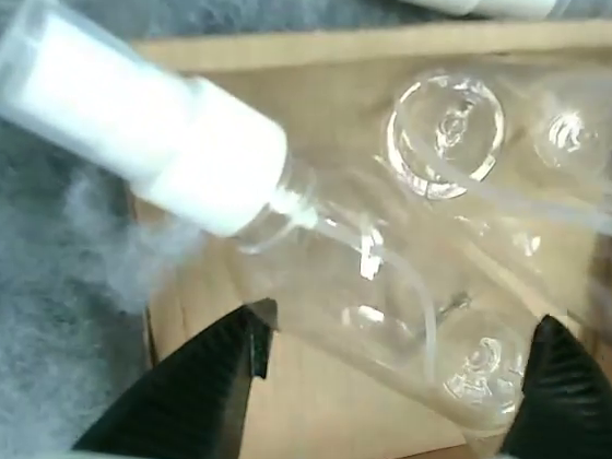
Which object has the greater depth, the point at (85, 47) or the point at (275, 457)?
My answer is the point at (275, 457).

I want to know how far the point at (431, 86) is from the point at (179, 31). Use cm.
I'd say 6.8 cm.

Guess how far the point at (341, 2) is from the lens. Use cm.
It's roughly 12.5 cm from the lens.

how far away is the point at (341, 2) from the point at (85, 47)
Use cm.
I get 7.7 cm.

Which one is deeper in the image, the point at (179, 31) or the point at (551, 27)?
The point at (179, 31) lies farther out.

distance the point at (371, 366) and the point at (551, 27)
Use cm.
They're about 11.3 cm apart.

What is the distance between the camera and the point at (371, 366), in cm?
Somewhere near 16.5 cm.

